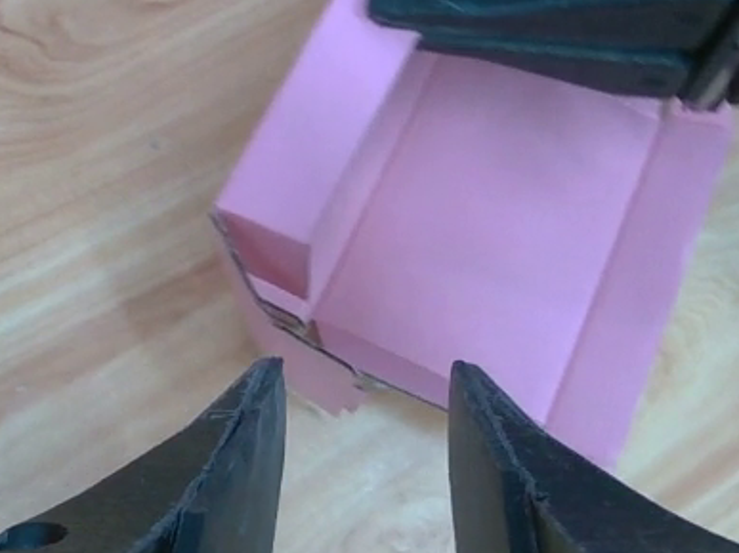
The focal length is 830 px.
Find out if the spot at pixel <316, 523> is farther than 0.43 meters from the camera
Write 1 for yes and 0 for no.
Answer:
0
Can you tell me whether the spot at pixel <613, 176> or the spot at pixel <184, 468> is closer to the camera?
Answer:
The spot at pixel <184, 468>
Under 0.12 meters from the camera, the spot at pixel <447, 193>? Write 1 for yes and 0 for no.
Answer:
0
the depth at the spot at pixel <541, 388>?
Answer:
Approximately 0.263 meters
how far away is the spot at pixel <350, 370> from the camera in this shot
Answer:
Approximately 0.256 meters
Determine the distance from the spot at pixel <184, 468> to the spot at pixel <541, 388>.
Answer:
Approximately 0.186 meters
